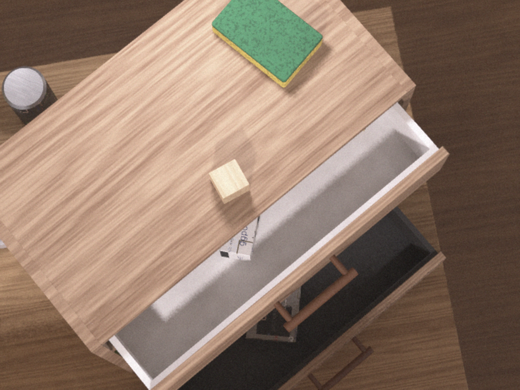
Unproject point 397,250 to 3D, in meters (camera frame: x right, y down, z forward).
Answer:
(0.208, 0.084, 1.920)

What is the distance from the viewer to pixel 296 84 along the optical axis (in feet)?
4.742

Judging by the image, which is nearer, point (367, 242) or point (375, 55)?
point (375, 55)

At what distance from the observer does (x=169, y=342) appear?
58.63 inches

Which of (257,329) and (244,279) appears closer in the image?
(244,279)

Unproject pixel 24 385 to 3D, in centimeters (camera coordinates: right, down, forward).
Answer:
(-35.2, 28.5, 190.2)

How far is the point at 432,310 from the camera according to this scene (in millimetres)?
1918

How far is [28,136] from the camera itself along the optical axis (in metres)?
1.437

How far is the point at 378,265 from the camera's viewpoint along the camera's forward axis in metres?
1.916

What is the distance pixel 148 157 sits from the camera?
4.694 ft

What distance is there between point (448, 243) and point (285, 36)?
1308mm

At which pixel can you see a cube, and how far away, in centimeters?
(229, 181), 139.1 centimeters

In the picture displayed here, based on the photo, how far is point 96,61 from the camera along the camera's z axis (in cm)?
199.9

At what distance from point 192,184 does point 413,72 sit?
1386 millimetres

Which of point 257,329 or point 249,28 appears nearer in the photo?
point 249,28

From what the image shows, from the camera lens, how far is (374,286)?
6.266 ft

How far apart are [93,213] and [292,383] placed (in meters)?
0.509

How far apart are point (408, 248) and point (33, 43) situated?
1.165 meters
